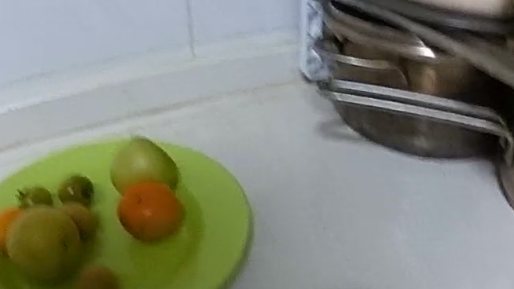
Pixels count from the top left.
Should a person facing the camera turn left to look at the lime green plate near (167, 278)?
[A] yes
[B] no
B
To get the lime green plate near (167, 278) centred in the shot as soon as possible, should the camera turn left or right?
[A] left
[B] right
A
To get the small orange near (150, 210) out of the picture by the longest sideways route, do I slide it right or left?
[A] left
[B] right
B
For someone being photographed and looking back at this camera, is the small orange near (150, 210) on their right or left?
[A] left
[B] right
B
